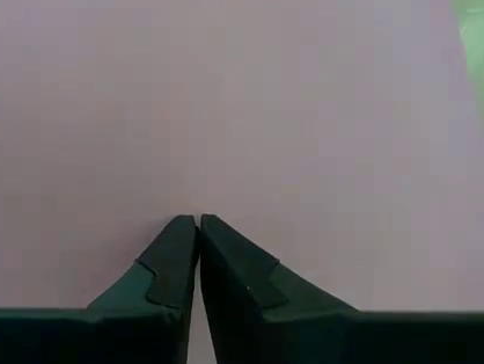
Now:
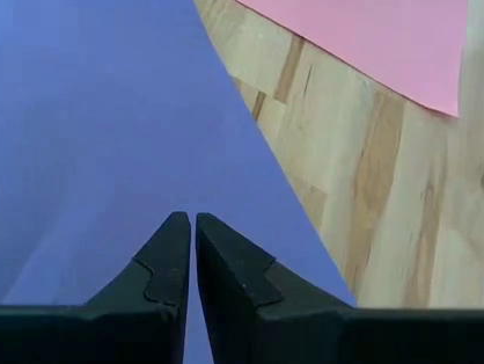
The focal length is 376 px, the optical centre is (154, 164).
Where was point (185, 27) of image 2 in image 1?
out of view
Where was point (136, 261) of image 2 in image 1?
on the gripper
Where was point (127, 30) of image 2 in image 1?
out of view
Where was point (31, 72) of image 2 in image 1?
out of view
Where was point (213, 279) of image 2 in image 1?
on the gripper
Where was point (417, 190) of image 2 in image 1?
out of view
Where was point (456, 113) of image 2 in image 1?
out of view
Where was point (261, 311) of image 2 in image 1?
on the gripper
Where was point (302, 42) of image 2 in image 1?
out of view
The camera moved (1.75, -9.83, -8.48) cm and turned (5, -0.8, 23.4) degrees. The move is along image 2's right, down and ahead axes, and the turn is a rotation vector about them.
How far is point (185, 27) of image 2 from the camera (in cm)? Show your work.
Same point in image 1: out of view, so can't triangulate
Depth by eye ≈ 22.4 cm
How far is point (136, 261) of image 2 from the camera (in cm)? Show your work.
Same point in image 1: it moves with the camera, so can't triangulate
Depth by eye ≈ 7.2 cm
